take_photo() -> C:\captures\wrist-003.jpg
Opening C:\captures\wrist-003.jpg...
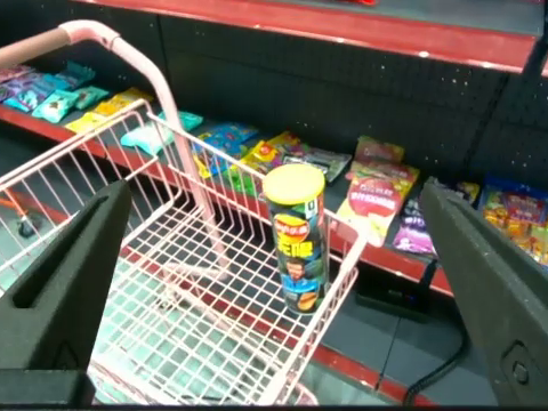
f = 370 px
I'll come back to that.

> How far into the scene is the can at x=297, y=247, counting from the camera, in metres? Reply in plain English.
From the viewpoint of this photo, the can at x=297, y=247 is 0.434 meters away.
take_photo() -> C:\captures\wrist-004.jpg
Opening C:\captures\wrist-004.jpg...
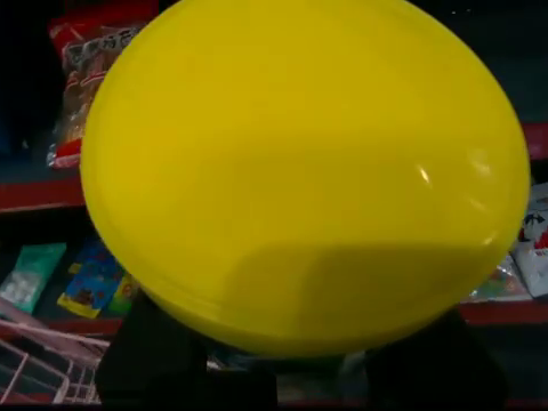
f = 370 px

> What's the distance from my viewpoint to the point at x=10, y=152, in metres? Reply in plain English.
The range from the camera to the point at x=10, y=152 is 0.559 meters.
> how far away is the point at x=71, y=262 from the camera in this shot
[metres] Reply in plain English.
Seen from the camera, the point at x=71, y=262 lies at a depth of 0.931 meters.
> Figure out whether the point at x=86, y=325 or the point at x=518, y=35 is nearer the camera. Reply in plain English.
Comparing the point at x=518, y=35 and the point at x=86, y=325, the smaller distance from the camera belongs to the point at x=518, y=35.
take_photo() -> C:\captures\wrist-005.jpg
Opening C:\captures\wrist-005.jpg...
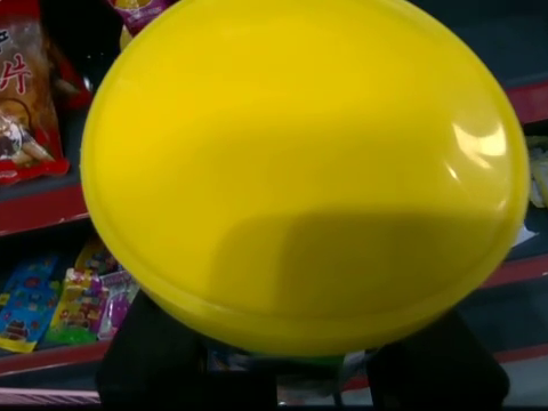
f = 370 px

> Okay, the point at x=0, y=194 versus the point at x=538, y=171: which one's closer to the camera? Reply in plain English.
In the comparison between the point at x=0, y=194 and the point at x=538, y=171, the closer to the camera is the point at x=0, y=194.
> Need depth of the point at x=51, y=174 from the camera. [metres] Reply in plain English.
The depth of the point at x=51, y=174 is 0.424 meters.
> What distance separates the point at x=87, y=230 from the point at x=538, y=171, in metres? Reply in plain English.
The point at x=87, y=230 and the point at x=538, y=171 sit about 1.026 meters from each other.
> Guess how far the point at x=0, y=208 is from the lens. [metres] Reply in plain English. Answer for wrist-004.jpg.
By my estimate, the point at x=0, y=208 is 0.532 meters from the camera.
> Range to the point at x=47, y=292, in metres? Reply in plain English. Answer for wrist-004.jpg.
The point at x=47, y=292 appears at a camera distance of 0.890 meters.
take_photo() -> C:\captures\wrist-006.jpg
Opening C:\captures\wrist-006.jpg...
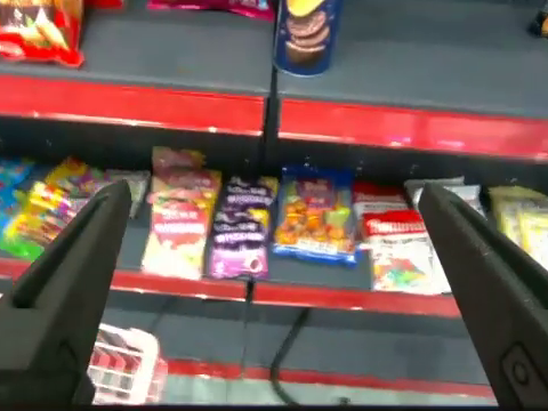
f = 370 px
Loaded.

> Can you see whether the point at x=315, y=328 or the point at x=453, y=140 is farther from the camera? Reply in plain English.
Of the point at x=315, y=328 and the point at x=453, y=140, the one with the larger depth is the point at x=315, y=328.
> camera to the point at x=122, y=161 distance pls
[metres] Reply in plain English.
By my estimate, the point at x=122, y=161 is 0.849 meters from the camera.
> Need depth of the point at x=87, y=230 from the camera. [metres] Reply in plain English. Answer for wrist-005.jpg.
The image puts the point at x=87, y=230 at a depth of 0.884 meters.
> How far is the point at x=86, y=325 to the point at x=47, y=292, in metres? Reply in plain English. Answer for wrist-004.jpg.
The point at x=47, y=292 lies at a distance from the point at x=86, y=325 of about 0.172 meters.
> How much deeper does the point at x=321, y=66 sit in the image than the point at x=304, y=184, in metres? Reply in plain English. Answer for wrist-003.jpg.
The depth gap between the point at x=304, y=184 and the farther point at x=321, y=66 is 0.464 meters.
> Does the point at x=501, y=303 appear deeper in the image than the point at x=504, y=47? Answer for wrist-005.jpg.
yep
